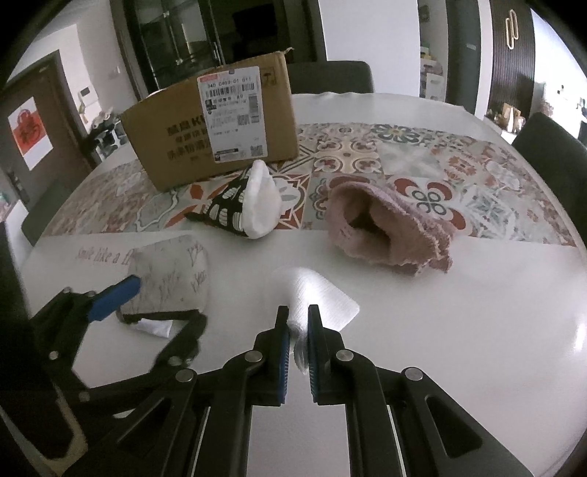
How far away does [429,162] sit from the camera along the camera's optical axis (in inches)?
10.45

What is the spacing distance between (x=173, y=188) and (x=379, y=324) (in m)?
0.34

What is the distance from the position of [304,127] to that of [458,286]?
370 mm

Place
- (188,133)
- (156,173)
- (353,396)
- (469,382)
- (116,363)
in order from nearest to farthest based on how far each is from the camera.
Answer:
(353,396)
(469,382)
(116,363)
(188,133)
(156,173)

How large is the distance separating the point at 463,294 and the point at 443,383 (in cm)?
7.5

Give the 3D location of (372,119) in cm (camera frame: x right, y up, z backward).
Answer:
(15.4, 27.2, -38.4)

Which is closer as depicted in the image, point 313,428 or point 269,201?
point 313,428

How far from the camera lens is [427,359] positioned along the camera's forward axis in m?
0.12

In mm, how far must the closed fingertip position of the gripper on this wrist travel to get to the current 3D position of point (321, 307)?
15

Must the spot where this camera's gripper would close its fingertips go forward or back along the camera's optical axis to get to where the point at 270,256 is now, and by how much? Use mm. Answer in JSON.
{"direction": "forward", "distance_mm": 69}

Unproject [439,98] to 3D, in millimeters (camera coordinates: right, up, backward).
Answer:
(2160, 2337, -2320)

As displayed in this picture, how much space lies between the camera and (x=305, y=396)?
0.12 metres

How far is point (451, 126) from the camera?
35.8 cm

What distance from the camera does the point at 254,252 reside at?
0.20 m

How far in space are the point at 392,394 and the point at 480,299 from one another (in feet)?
0.46

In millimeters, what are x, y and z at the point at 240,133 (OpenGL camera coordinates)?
(-73, 153, -255)

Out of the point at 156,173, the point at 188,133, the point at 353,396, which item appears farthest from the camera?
the point at 156,173

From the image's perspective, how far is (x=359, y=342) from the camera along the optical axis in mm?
142

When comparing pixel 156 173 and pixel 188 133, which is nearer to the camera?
pixel 188 133

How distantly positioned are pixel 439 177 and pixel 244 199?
0.24m

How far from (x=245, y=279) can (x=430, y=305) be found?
15.2 cm

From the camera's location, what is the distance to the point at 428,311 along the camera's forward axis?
14.6 cm

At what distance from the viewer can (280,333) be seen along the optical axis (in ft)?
0.31

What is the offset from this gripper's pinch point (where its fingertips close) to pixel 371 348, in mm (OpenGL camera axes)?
(49, -28, -9)

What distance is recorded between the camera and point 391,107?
43.6 cm

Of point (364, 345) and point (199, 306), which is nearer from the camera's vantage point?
point (364, 345)

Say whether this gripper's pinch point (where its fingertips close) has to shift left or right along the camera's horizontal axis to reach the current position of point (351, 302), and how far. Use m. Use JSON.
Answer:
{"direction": "right", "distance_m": 0.034}
